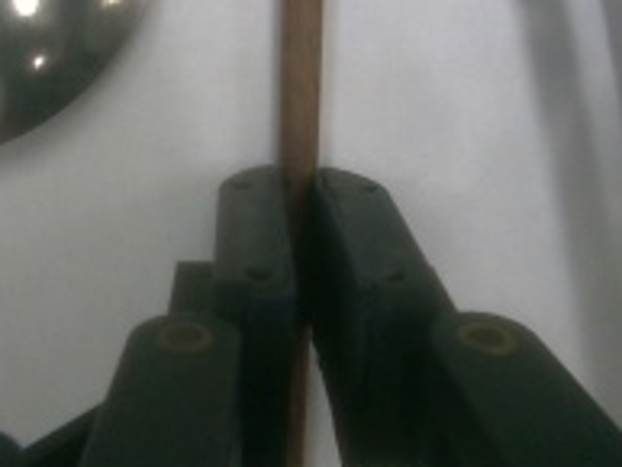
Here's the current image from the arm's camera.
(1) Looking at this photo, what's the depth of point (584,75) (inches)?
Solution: 4.4 inches
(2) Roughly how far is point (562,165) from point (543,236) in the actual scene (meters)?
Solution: 0.012 meters
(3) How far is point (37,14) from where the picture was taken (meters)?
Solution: 0.095 meters
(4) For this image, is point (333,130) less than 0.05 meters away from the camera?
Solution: No
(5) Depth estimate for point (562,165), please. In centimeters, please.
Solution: 11.4 centimeters
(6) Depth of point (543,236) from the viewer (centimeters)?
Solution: 11.6 centimeters
